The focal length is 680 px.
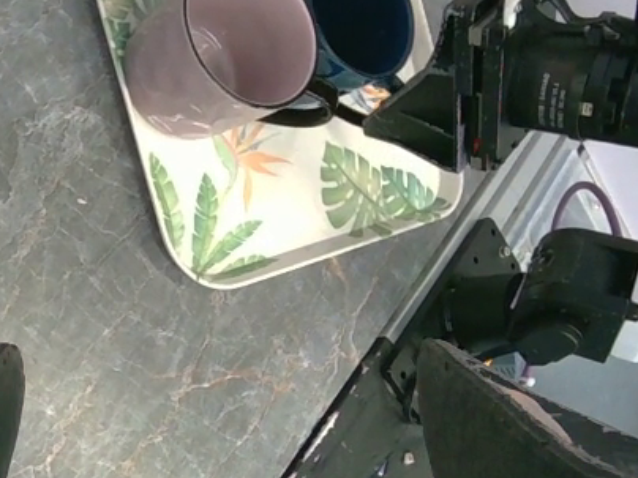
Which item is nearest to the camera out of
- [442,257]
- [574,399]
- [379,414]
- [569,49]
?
[569,49]

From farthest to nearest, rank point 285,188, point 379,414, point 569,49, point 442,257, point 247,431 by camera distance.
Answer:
point 442,257 → point 379,414 → point 285,188 → point 247,431 → point 569,49

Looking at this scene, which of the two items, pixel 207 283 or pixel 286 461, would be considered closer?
pixel 207 283

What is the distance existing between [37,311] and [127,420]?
3.28 inches

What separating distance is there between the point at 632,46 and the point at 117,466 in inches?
13.57

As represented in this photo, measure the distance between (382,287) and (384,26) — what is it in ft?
0.641

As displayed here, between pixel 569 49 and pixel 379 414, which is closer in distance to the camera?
pixel 569 49

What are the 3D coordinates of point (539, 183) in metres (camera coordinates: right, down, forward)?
(0.218, -0.055, 0.723)

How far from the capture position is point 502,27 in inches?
14.13

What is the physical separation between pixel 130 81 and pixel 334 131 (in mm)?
177

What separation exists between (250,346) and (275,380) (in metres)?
0.032

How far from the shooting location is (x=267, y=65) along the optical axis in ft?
1.371

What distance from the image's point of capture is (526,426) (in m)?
0.099

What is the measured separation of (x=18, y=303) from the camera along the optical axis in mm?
350

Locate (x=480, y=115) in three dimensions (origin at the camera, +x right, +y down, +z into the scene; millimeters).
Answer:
(86, -67, 390)

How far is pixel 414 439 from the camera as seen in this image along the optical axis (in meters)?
0.540

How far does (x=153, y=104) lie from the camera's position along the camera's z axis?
15.49 inches

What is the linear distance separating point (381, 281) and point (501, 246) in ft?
0.512

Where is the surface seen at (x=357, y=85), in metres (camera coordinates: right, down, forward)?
(0.023, -0.097, 0.447)

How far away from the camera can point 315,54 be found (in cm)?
39.8

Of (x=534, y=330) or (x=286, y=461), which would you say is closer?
(x=286, y=461)

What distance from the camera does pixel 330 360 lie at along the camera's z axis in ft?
1.635

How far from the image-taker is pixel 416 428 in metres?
0.543
